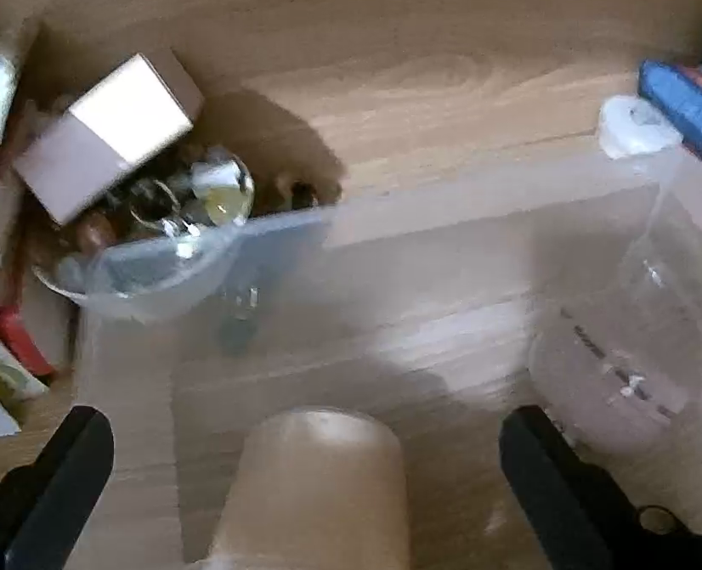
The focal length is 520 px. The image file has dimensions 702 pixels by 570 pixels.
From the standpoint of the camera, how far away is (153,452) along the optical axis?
200 millimetres

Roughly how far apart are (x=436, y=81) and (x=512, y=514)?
0.23 metres

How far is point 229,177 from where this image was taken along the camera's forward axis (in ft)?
0.74

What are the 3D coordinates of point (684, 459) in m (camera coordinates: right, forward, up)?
(0.146, 0.185, -0.076)

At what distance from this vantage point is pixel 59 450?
0.287 feet

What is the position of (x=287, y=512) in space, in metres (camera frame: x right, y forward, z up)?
(-0.015, 0.122, -0.057)

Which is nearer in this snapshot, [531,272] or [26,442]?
[26,442]

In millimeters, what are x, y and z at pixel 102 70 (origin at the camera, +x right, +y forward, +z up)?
(-121, 221, 106)

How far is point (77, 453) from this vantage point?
9.0 centimetres

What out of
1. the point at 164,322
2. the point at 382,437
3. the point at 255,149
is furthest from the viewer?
the point at 255,149

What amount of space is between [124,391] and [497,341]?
15.9 centimetres

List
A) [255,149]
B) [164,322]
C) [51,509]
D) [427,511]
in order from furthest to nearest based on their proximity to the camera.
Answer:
[255,149] → [164,322] → [427,511] → [51,509]

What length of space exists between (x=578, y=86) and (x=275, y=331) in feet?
0.85

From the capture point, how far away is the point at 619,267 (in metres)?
0.25

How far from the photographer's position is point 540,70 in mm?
298

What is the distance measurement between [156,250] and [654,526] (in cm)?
16.8

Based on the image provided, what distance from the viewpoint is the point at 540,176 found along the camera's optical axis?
0.636ft

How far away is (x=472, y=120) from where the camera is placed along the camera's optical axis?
31.1 centimetres

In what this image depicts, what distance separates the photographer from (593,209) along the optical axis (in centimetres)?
21.9

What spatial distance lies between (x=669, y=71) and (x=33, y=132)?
37.9 cm

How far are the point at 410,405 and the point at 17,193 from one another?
18.4 cm

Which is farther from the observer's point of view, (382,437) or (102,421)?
(382,437)

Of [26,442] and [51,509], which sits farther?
[26,442]
